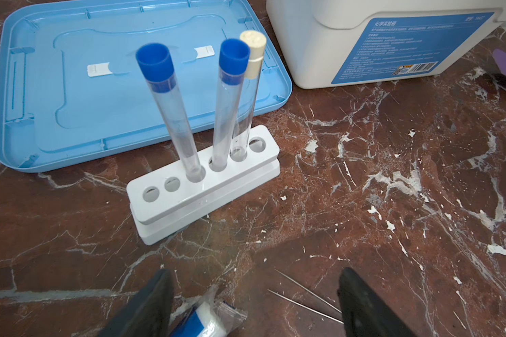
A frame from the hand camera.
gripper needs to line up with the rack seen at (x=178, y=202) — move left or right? left
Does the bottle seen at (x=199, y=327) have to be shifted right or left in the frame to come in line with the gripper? right
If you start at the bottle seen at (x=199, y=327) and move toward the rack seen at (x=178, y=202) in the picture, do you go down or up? up
